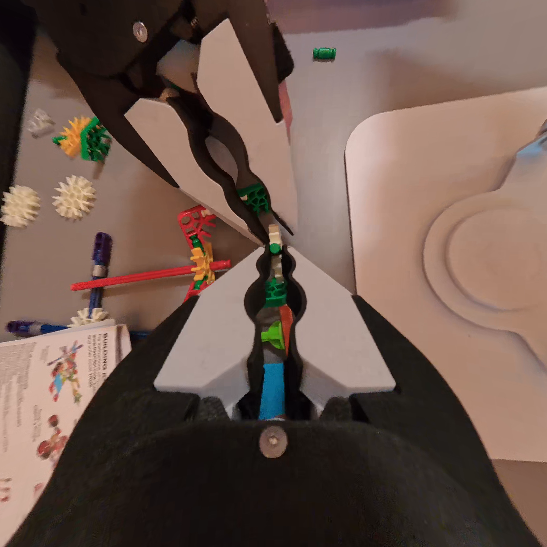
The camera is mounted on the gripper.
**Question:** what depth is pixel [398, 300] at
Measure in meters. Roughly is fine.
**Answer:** 0.16 meters

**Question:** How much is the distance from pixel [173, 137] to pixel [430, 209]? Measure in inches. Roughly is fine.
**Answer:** 6 inches

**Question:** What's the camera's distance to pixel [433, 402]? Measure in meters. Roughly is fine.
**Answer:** 0.06 meters

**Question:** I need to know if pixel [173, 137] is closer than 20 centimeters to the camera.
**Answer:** yes

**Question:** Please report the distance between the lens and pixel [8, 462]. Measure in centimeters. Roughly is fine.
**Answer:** 17 centimeters

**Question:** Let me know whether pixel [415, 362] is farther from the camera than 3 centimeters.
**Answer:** yes

